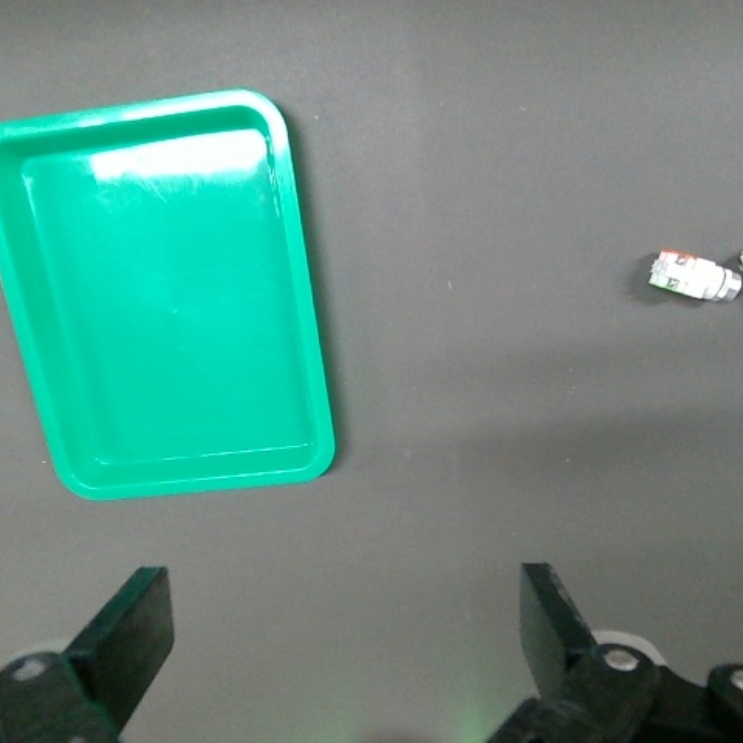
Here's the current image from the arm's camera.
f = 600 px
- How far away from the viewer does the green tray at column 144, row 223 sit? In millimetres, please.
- Approx. 518 millimetres.
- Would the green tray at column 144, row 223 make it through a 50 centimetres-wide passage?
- Yes.
